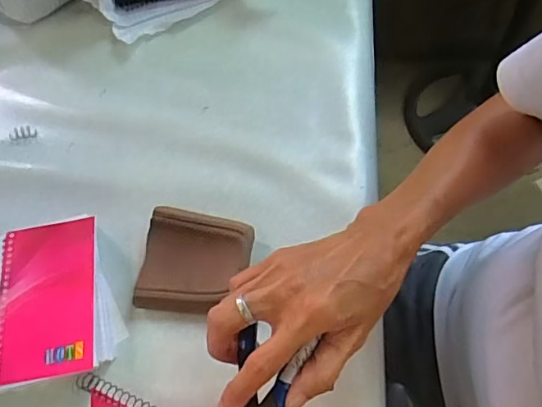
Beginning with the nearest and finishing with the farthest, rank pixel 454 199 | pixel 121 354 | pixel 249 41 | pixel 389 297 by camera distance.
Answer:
pixel 389 297
pixel 454 199
pixel 121 354
pixel 249 41

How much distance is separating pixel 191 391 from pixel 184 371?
0.018 metres

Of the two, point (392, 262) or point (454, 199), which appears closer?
point (392, 262)

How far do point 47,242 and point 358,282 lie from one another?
27.3 cm

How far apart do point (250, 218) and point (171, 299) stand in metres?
0.101

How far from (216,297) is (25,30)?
414 millimetres

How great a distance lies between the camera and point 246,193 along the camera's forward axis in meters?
0.457

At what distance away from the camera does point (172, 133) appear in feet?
1.630

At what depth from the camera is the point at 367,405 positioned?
36.7 cm

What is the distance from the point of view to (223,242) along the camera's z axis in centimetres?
41.5

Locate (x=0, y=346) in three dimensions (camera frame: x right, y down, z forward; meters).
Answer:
(-0.210, 0.111, 0.377)

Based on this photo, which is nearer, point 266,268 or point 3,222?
point 266,268

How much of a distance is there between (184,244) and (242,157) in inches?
4.35

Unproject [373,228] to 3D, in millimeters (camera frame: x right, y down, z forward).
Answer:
(68, 17, 327)

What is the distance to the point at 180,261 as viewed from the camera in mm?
411

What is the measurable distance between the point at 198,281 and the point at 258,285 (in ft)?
0.348

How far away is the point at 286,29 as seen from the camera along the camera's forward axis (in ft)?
1.857

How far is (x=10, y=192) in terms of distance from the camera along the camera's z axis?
47.8 centimetres

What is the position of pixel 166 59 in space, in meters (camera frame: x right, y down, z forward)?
(-0.117, -0.161, 0.545)

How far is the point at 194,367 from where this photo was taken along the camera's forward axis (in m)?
0.389

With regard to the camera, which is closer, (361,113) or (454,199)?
(454,199)

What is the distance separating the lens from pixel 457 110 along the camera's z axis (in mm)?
1506

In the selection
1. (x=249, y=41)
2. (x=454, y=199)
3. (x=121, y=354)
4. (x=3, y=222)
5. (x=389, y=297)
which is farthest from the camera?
(x=249, y=41)
